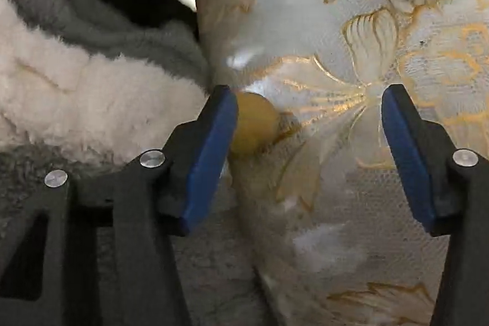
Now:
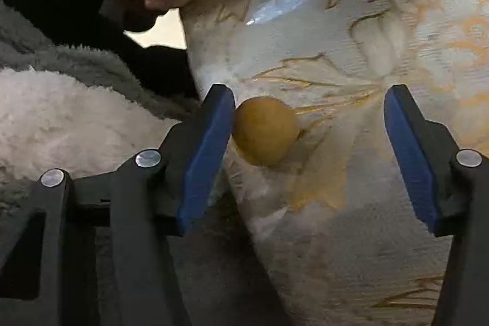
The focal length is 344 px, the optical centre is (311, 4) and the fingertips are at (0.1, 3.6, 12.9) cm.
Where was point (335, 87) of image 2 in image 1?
[323, 89]
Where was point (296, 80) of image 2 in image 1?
[287, 79]
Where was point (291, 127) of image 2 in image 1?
[276, 127]
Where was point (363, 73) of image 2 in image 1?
[350, 78]
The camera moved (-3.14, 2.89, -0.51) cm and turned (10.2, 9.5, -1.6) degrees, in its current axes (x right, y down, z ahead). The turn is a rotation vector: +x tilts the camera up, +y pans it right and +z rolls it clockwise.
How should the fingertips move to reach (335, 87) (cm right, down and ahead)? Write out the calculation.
In image 1: (323, 89)
Lens distortion: small
Without the rotation = (323, 89) rotated by (-10.2, -9.5, 1.6) degrees = (261, 158)
Shift in x = 261 − 335 = -74 px
Pixels from centre = 261 − 311 = -50 px
Depth = (focal length × move right − pixels from centre × move ahead) ÷ shift = (344 × (-3.14) − (-50) × (-0.51)) ÷ (-74) = (-1080.16 − 25.5) ÷ (-74) = -1105.66 ÷ (-74) = 14.9 cm
Right of the camera = (x − centre x) × depth ÷ focal length = (335 − 311) × 14.9 ÷ 344 = 1.0 cm
Down from the camera = (y − centre y) × depth ÷ focal length = (87 − 4) × 14.9 ÷ 344 = 3.6 cm
From the fingertips = (right, down, depth) − fingertips = (1.0, 3.6, 14.9) − (0.1, 3.6, 12.9) = (0.9, 0.0, 2.0) cm
Between the fingers? no
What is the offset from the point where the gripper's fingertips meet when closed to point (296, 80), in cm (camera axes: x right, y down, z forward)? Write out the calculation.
In image 1: (287, 79)
Lens distortion: small
Without the rotation = (287, 79) rotated by (-10.2, -9.5, 1.6) degrees = (222, 148)
Shift in x = 222 − 296 = -74 px
Pixels from centre = 222 − 311 = -89 px
Depth = (focal length × move right − pixels from centre × move ahead) ÷ shift = (344 × (-3.14) − (-89) × (-0.51)) ÷ (-74) = (-1080.16 − 45.39) ÷ (-74) = -1125.55 ÷ (-74) = 15.2 cm
Right of the camera = (x − centre x) × depth ÷ focal length = (296 − 311) × 15.2 ÷ 344 = -0.7 cm
Down from the camera = (y − centre y) × depth ÷ focal length = (80 − 4) × 15.2 ÷ 344 = 3.4 cm
From the fingertips = (right, down, depth) − fingertips = (-0.7, 3.4, 15.2) − (0.1, 3.6, 12.9) = (-0.8, -0.2, 2.3) cm
Between the fingers? no
